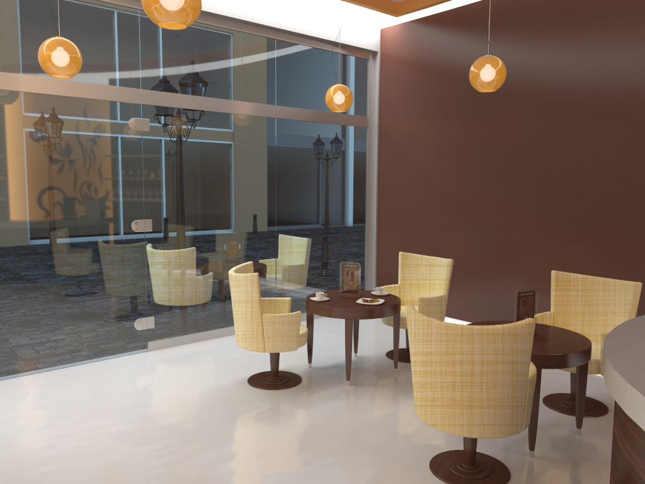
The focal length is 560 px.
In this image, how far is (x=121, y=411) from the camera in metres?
4.23

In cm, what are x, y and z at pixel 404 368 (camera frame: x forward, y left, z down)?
(526, -77, 120)

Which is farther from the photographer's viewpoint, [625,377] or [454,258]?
[454,258]

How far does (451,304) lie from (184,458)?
419cm

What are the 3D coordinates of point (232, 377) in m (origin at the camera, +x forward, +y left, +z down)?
(5.01, 0.80, 1.21)

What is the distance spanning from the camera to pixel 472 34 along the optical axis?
6411 millimetres

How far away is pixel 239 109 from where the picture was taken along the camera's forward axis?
20.4ft

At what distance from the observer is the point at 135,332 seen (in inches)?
222

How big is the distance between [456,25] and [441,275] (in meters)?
3.05

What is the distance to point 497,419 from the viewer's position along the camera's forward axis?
119 inches

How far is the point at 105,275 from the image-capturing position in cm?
540

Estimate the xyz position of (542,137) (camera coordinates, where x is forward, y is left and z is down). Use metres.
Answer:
(5.80, -2.28, -1.08)

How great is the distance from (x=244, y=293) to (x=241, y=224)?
1.97 m

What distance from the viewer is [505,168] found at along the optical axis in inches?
243

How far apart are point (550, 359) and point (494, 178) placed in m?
3.21

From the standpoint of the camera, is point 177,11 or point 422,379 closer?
point 177,11

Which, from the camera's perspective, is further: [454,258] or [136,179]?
[454,258]

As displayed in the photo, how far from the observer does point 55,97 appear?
4980 mm

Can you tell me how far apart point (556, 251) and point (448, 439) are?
9.07 feet

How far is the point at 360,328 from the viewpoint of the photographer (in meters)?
6.74

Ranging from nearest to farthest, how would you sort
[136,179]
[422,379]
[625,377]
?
[625,377] < [422,379] < [136,179]

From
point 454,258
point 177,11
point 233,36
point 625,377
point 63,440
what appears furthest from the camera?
point 454,258

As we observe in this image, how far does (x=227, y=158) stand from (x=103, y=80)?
4.92 ft
